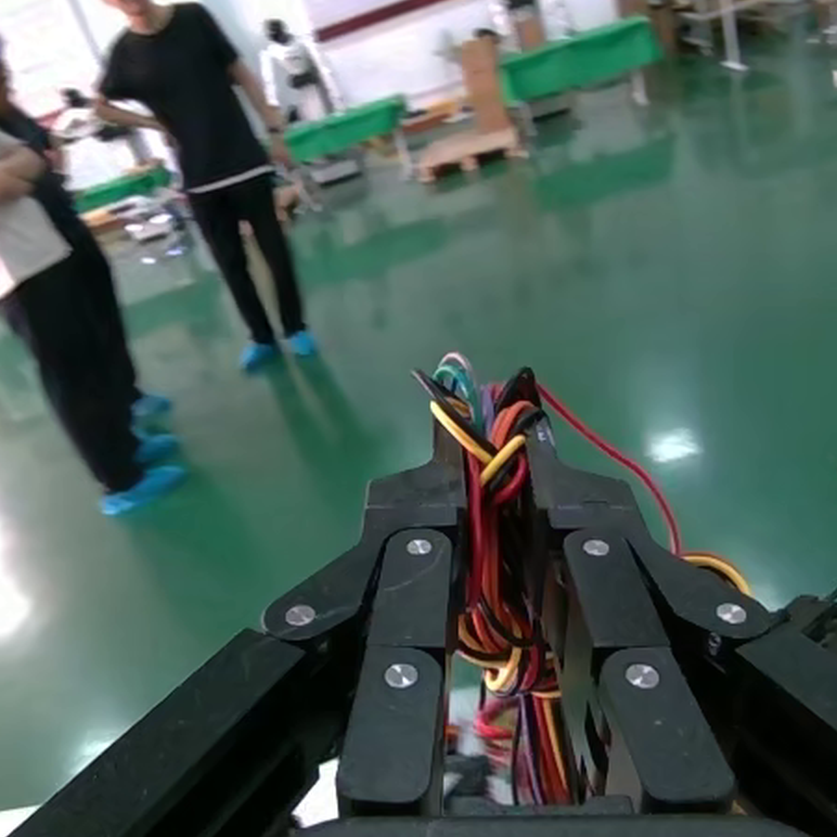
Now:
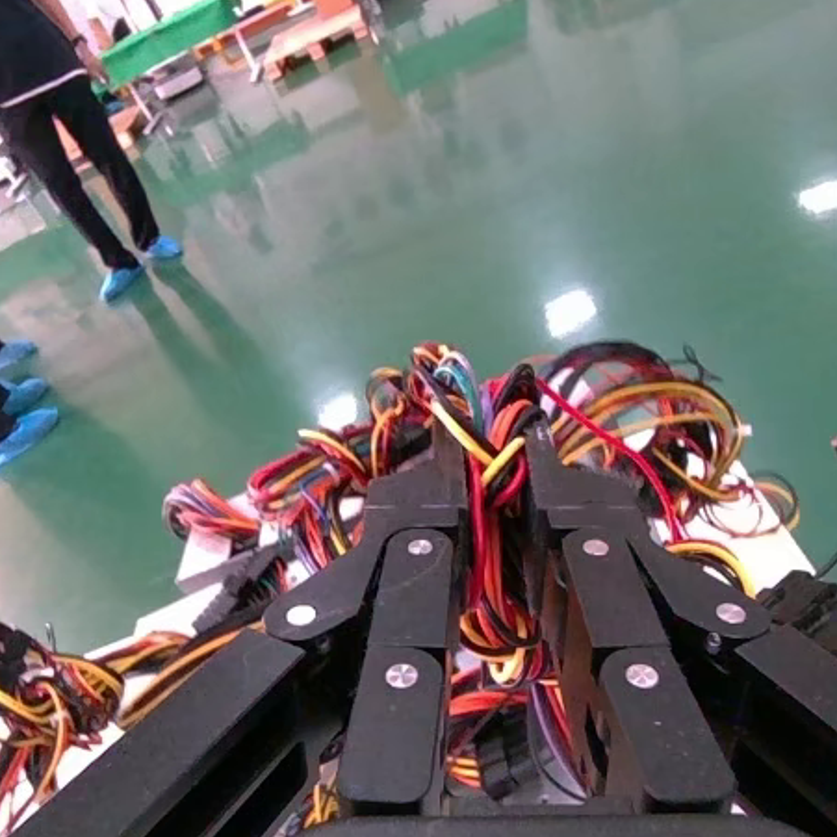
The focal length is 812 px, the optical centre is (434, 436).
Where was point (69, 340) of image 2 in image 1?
[197, 395]
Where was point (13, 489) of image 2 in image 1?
[132, 536]
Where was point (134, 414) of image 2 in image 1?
[252, 485]
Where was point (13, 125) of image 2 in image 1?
[198, 208]
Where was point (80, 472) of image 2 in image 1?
[195, 532]
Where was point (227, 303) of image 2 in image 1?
[353, 392]
